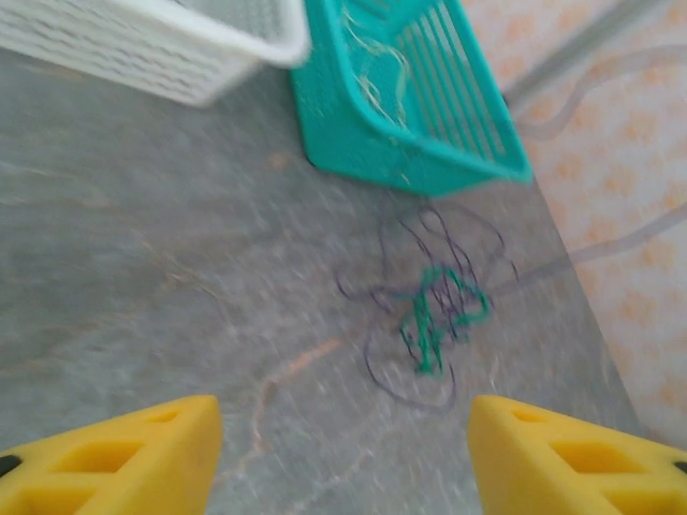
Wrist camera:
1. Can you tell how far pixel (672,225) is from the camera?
67.2 centimeters
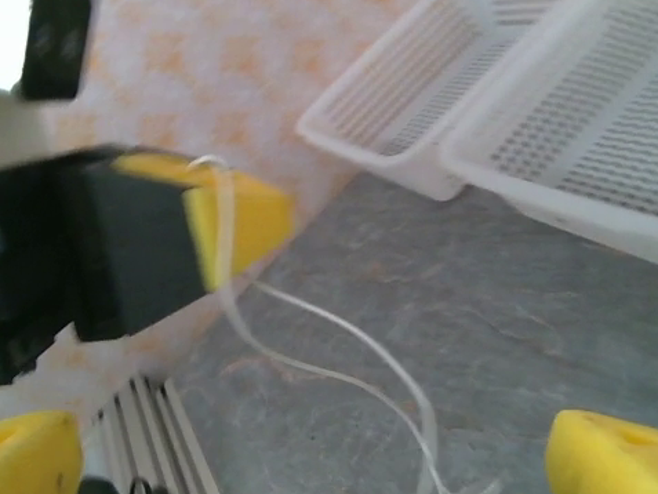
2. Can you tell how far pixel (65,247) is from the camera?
17.8 centimeters
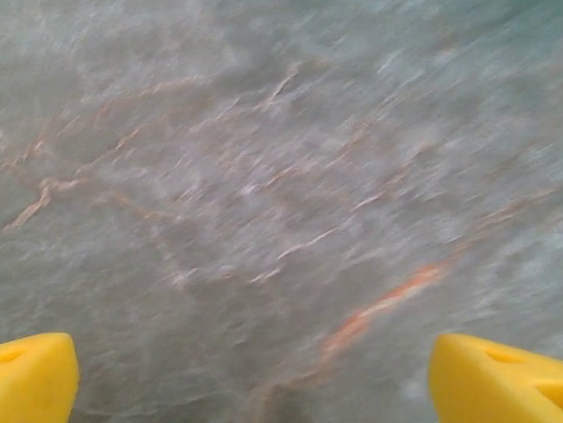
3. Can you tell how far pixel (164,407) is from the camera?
12.7 centimeters
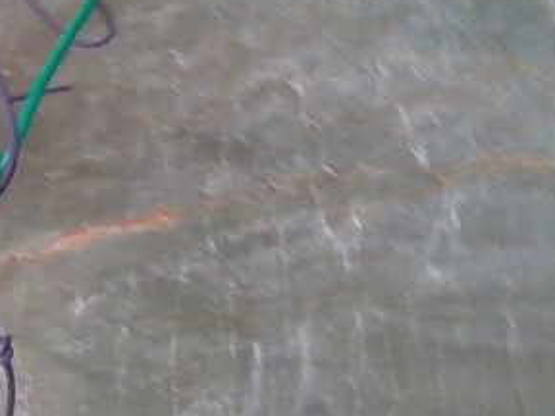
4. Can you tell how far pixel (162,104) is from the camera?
24.8 centimeters
